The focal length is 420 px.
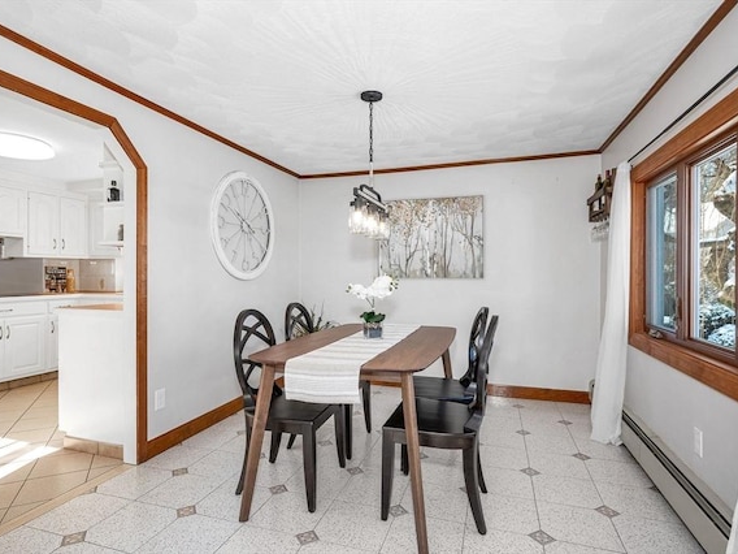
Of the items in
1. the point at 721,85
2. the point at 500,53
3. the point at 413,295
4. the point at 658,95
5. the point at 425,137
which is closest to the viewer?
the point at 721,85

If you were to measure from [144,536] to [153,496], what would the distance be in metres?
0.38

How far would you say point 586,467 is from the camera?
2.71 meters

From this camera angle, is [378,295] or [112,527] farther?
[378,295]

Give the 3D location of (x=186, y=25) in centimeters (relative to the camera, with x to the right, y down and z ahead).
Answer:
(-82, -113, 187)

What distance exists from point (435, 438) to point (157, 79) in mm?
2486

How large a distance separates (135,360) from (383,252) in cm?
262

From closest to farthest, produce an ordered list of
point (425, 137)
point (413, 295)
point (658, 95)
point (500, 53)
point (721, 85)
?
point (721, 85) < point (500, 53) < point (658, 95) < point (425, 137) < point (413, 295)

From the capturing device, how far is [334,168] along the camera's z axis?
4497 mm

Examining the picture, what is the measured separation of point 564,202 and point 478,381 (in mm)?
2648

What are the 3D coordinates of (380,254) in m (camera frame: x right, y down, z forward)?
(0.11, -0.24, 4.54)

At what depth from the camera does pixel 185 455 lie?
9.17 ft

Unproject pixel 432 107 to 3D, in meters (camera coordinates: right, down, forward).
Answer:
(0.42, -1.14, 2.87)

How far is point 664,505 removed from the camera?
2272mm

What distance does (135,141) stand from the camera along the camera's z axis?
264 centimetres

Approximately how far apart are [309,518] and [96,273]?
494 cm

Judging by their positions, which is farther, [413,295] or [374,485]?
[413,295]

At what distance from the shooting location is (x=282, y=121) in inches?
122

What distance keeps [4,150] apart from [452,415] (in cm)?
400

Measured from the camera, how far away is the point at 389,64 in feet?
7.40

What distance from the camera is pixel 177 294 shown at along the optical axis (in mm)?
2981

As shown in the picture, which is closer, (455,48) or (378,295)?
(455,48)

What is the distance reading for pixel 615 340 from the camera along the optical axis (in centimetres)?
304
